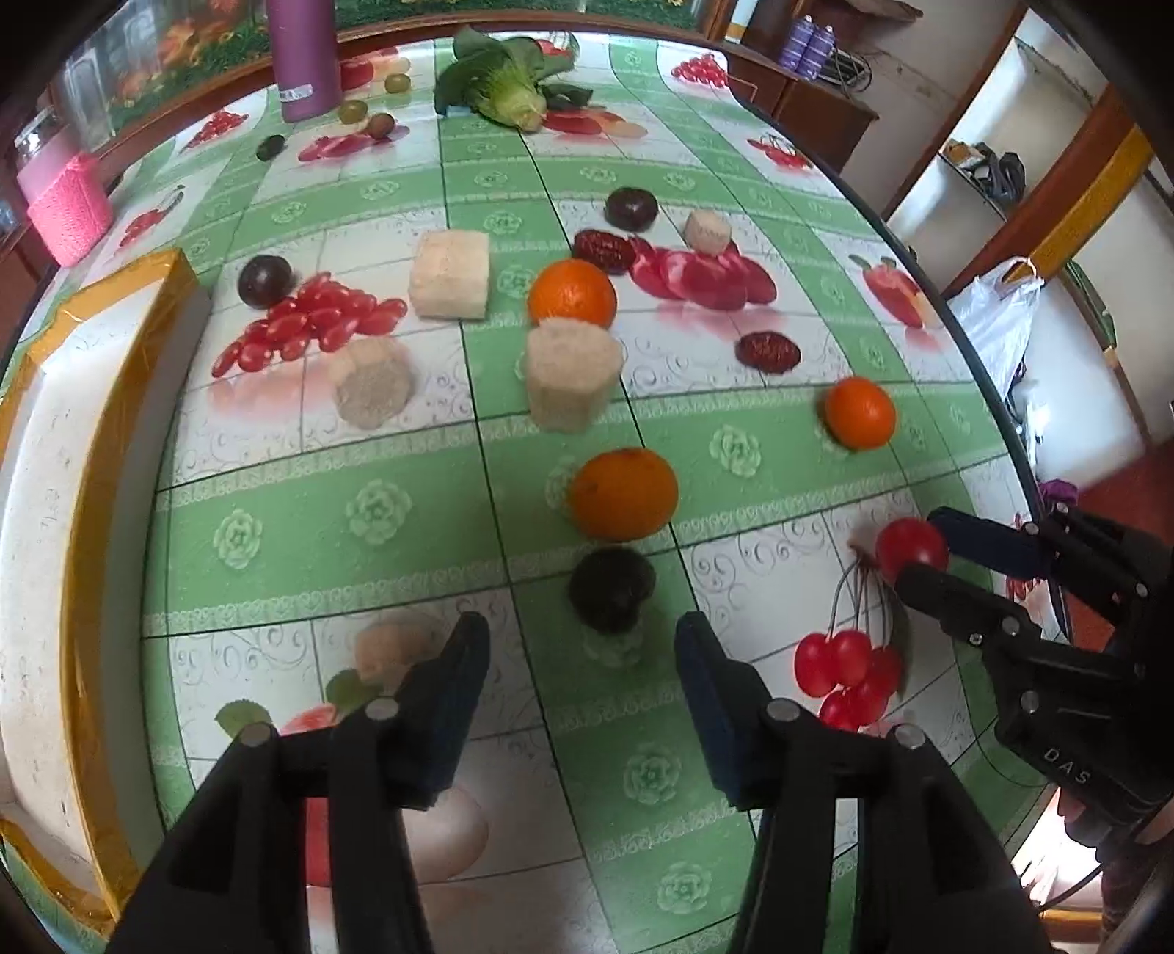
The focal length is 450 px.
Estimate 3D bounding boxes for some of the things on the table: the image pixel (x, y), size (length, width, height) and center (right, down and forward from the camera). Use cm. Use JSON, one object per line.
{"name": "small orange fruit", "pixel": [622, 494], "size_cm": [3.2, 2.4, 2.5], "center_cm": [1.0, 0.8, 14.0]}
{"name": "beige food chunk", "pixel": [572, 368], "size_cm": [3.0, 2.9, 3.2], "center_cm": [-0.6, -3.2, 15.1]}
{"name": "beige food chunk", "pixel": [449, 278], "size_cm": [3.1, 2.7, 3.3], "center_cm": [-5.2, -7.5, 16.1]}

